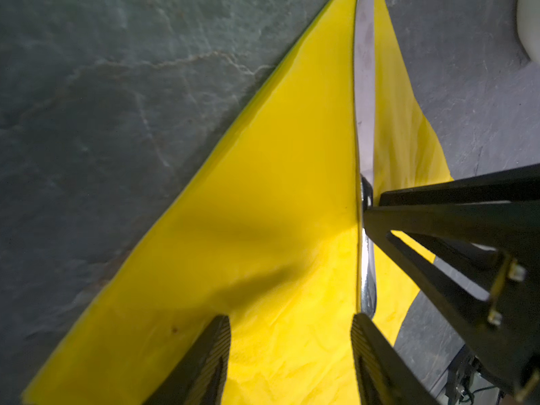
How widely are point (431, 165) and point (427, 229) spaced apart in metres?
0.096

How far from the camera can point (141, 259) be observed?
79 millimetres

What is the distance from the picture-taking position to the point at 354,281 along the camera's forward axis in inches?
5.55

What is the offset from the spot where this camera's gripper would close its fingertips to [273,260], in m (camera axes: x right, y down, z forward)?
(-0.004, -0.025, 0.011)

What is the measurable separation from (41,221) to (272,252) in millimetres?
76

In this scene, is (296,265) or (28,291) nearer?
(28,291)

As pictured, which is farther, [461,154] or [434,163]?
[461,154]

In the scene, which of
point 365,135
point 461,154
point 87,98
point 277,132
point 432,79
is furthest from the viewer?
point 461,154

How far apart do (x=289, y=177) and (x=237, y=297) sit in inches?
2.11

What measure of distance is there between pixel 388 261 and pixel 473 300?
0.201ft

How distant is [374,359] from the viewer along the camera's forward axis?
0.069 meters

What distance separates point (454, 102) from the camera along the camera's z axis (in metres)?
0.174

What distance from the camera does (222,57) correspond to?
8.1 cm

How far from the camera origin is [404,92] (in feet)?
0.444

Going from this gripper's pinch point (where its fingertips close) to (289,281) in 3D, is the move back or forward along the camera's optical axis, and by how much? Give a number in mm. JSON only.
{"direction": "forward", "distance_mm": 18}

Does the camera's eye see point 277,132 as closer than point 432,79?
Yes

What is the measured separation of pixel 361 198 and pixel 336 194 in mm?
21

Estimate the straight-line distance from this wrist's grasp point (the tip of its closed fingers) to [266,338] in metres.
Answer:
0.021

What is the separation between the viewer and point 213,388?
83 mm

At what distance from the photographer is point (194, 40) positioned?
76mm

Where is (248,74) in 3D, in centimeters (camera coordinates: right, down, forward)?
(-0.8, -4.5, 8.7)

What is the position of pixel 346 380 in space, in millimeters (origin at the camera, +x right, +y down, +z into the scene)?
(52, 112, 152)

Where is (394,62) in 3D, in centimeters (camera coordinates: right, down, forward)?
(7.2, -7.6, 12.6)

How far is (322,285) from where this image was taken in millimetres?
126

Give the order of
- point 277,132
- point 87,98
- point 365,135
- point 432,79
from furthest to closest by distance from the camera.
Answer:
point 432,79, point 365,135, point 277,132, point 87,98

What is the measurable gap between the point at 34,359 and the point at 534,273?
0.153 meters

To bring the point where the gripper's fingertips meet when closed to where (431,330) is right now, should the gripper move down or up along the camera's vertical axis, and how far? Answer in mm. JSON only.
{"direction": "down", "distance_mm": 78}
